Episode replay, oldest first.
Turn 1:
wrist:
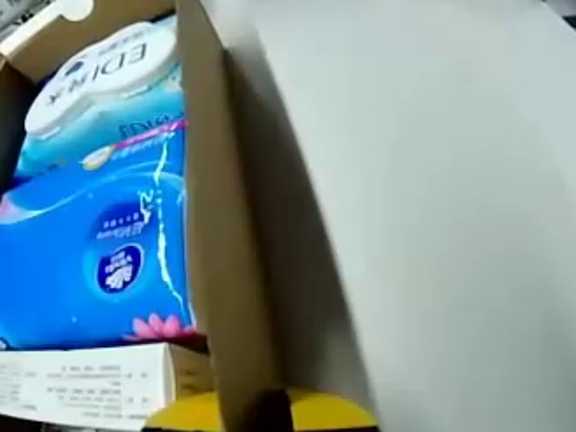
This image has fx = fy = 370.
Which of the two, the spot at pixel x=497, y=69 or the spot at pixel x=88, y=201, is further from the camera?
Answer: The spot at pixel x=497, y=69.
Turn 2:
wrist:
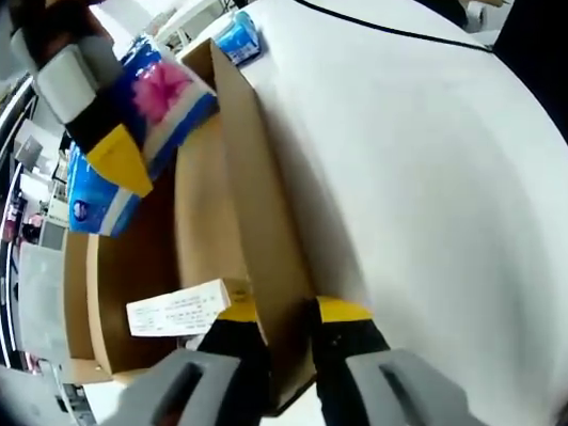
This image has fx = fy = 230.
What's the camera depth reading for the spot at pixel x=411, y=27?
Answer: 17.4 cm.
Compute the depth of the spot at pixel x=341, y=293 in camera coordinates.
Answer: 14.3 cm.
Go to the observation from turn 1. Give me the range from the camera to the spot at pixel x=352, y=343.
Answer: 15.5 cm.
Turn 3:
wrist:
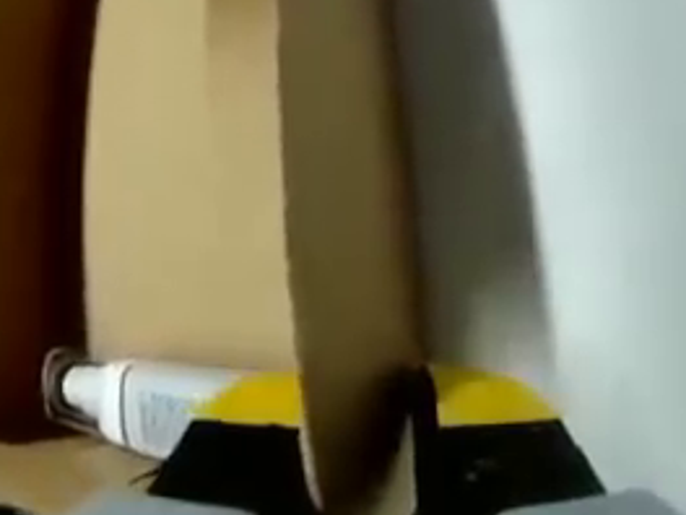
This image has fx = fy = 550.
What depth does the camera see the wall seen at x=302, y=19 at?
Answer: 9.0 cm.
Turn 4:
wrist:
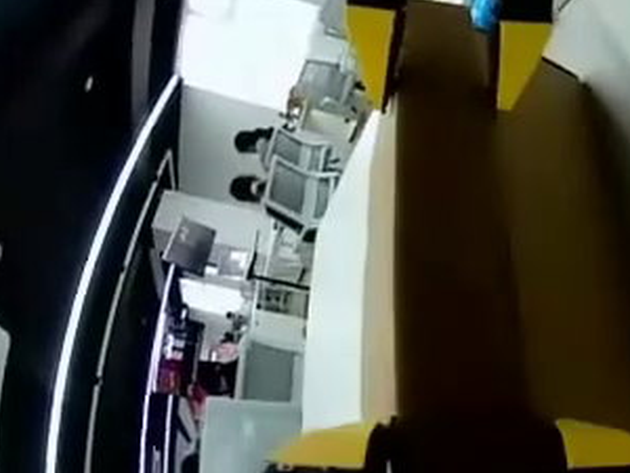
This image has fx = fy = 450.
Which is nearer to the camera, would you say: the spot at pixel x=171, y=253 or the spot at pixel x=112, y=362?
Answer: The spot at pixel x=171, y=253.
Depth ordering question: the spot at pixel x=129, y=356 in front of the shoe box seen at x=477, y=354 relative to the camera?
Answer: No.
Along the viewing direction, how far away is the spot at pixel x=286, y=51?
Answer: 507.9 cm.
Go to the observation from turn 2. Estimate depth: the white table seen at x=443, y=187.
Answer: 12.9 cm.
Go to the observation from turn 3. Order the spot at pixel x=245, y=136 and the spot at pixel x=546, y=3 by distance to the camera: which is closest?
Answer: The spot at pixel x=546, y=3.
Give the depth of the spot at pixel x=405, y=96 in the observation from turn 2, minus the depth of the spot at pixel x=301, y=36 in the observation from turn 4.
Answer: -472.5 cm.
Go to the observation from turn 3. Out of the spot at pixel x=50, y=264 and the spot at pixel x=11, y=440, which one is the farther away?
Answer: The spot at pixel x=50, y=264.
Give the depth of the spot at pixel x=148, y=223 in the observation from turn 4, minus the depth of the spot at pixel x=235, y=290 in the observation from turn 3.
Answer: 575.2 cm.
